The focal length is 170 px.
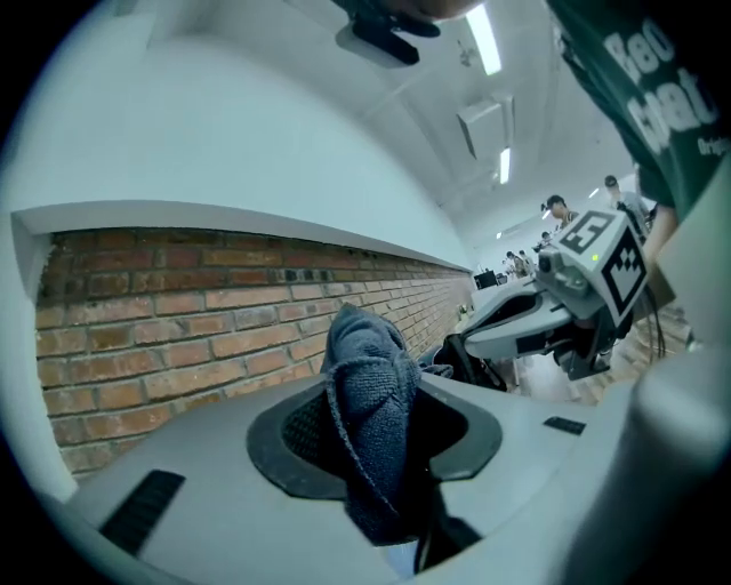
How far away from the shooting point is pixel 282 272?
1.565 feet

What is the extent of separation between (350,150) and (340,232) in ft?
2.119

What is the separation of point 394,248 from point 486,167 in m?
3.207

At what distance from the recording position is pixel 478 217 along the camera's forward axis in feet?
12.497

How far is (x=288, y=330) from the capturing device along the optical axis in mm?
443

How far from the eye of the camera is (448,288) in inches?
72.98

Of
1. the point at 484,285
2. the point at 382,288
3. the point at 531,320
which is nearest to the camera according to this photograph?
the point at 531,320

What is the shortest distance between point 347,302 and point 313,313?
15.9 centimetres

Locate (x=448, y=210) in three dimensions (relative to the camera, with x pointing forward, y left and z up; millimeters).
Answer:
(3682, -1792, 1971)

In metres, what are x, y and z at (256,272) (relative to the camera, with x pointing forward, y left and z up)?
(0.415, 0.314, 0.058)

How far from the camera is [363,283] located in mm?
755

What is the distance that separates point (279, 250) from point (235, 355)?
0.321 metres

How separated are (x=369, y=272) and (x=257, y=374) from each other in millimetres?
606

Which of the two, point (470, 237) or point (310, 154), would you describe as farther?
point (470, 237)

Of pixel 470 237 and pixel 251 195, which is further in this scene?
pixel 470 237

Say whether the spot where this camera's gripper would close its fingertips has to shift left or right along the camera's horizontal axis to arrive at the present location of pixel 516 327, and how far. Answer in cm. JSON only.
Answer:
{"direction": "right", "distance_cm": 11.9}

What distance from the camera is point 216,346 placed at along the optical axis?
0.970ft

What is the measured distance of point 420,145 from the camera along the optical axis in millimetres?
1866

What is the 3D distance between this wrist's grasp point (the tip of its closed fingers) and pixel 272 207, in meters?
0.405

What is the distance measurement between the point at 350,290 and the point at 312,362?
310 mm

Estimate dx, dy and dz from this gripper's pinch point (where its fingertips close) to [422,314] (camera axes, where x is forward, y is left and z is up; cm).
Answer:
(100.9, -32.0, -8.6)

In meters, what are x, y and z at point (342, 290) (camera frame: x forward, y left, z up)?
(0.644, 0.115, 0.011)

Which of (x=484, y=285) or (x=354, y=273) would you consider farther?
(x=484, y=285)

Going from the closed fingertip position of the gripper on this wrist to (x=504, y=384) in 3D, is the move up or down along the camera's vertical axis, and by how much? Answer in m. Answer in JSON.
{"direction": "down", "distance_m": 0.458}

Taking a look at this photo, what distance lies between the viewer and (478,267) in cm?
387.3

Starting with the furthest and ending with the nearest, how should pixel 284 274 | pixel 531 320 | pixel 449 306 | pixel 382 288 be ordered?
1. pixel 449 306
2. pixel 382 288
3. pixel 284 274
4. pixel 531 320

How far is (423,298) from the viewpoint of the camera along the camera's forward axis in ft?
4.002
